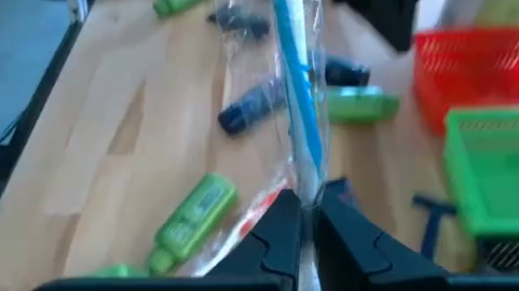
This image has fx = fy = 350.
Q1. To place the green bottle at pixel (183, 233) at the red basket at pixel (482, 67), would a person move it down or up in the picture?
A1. up

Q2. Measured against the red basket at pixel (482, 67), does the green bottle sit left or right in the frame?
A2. left

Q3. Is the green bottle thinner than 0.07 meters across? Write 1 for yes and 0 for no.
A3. 1

